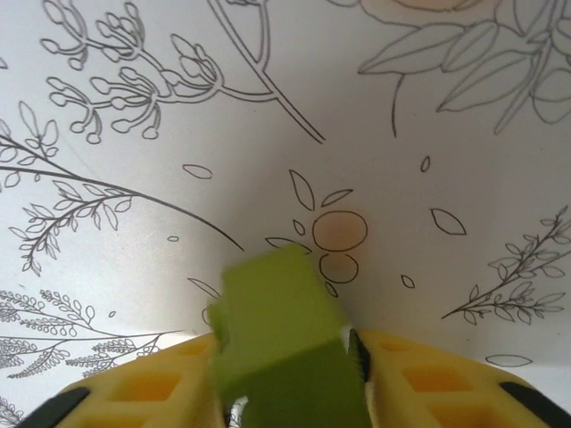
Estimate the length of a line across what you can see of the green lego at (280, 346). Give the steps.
True size ≈ 2.8 cm
Edges: (211, 362), (347, 332)
Size in the image = √((347 - 211)² + (362 - 332)²) = 139 px
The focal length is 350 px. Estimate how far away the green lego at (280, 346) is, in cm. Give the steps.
Depth = focal length · true size / size in the image = 350 · 2.8 / 139 = 7.1 cm
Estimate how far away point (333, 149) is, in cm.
7.4
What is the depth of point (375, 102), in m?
0.07
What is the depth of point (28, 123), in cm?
7.9
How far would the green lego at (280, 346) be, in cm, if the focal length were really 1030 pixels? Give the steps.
Depth = focal length · true size / size in the image = 1030 · 2.8 / 139 = 20.7 cm
